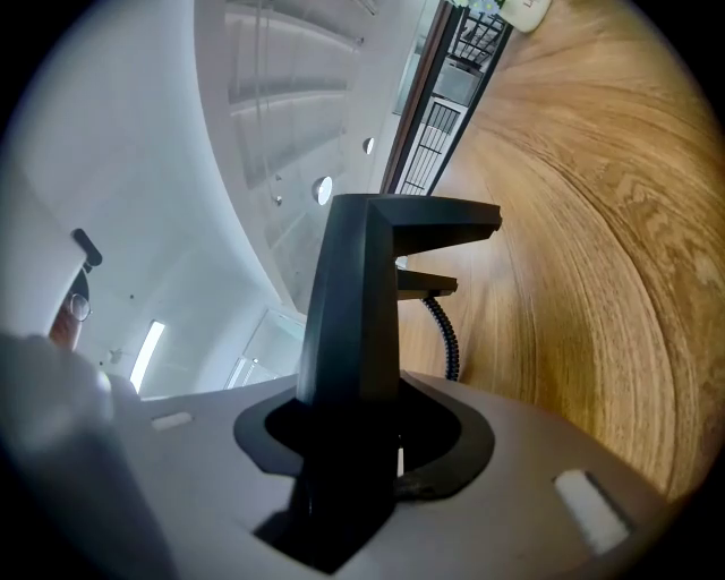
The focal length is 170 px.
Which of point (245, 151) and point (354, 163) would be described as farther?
point (354, 163)

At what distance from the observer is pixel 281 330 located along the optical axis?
3.411m

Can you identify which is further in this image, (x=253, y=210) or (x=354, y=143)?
(x=354, y=143)

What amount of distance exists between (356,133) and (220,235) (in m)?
5.764

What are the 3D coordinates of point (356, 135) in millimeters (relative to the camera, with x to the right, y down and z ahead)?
(-283, -5423, 4821)

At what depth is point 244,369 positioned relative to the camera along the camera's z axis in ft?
9.098

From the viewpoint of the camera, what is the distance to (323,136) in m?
3.725

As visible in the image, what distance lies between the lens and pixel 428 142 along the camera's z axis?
4.584m

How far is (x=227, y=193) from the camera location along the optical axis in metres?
1.207

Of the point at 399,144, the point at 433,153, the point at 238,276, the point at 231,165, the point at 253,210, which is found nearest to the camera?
the point at 399,144

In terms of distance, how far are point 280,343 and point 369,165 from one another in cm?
678.9

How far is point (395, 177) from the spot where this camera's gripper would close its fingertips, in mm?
919

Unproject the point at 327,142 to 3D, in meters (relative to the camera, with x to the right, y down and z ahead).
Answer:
(-1.051, -4.262, 3.998)

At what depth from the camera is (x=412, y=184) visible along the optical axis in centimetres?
612.7

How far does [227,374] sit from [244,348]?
632mm

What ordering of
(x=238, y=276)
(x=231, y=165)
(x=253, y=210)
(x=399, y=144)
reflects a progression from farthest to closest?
(x=238, y=276)
(x=253, y=210)
(x=231, y=165)
(x=399, y=144)

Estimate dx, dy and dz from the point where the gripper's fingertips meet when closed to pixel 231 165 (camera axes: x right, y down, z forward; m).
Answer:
(-1.176, -1.156, 0.993)

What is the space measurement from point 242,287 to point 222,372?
170.5cm

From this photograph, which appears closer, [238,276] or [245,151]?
[245,151]

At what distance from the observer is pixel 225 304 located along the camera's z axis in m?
2.478

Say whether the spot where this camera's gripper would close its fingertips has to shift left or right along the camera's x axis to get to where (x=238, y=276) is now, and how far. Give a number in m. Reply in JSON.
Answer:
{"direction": "left", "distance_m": 2.194}

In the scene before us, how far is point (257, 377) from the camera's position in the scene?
9.430 feet

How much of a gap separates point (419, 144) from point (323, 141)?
3.331 m

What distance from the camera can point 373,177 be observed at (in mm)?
6376

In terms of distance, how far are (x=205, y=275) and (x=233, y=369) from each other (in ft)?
6.655

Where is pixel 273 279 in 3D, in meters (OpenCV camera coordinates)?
(-1.507, -0.168, 2.647)
